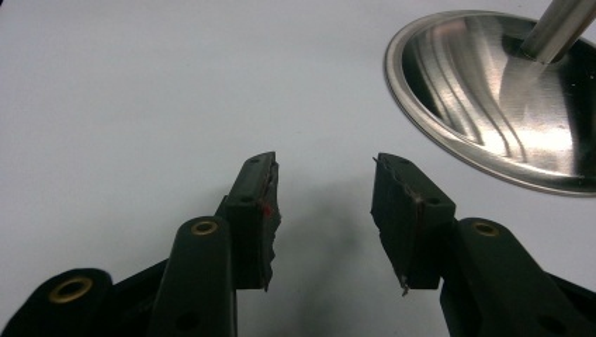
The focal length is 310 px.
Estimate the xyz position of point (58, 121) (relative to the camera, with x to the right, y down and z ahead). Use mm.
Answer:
(-116, -23, 146)

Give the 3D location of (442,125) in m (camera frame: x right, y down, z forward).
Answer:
(0.069, -0.021, 0.146)

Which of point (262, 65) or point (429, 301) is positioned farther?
point (262, 65)

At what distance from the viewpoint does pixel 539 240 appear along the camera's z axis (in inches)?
4.65

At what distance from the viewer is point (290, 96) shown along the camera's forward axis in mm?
161

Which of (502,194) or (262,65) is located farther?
(262,65)

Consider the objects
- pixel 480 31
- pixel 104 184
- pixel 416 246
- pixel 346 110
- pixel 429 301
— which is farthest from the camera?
pixel 480 31

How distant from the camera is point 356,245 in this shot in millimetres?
115

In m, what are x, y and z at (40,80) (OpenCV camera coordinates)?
(-0.138, -0.047, 0.162)

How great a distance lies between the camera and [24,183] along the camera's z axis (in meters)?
0.126

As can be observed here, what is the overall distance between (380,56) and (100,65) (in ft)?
0.529

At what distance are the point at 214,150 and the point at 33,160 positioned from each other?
0.258 feet

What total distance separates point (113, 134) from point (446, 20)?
8.10 inches

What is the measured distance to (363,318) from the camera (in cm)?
10.0

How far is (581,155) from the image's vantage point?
138mm

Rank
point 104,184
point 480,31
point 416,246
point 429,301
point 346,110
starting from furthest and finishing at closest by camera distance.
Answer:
point 480,31 → point 346,110 → point 104,184 → point 429,301 → point 416,246

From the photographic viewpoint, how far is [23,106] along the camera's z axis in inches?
5.96

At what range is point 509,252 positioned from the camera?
2.31 inches

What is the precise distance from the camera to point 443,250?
6.8cm

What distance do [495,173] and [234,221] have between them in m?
0.120

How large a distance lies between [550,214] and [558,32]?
0.280 feet

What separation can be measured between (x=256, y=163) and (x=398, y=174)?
4.1 cm

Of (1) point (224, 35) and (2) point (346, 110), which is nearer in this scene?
(2) point (346, 110)
